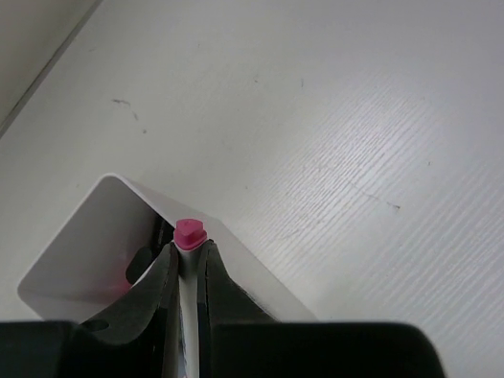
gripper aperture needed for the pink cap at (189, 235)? 1.2 centimeters
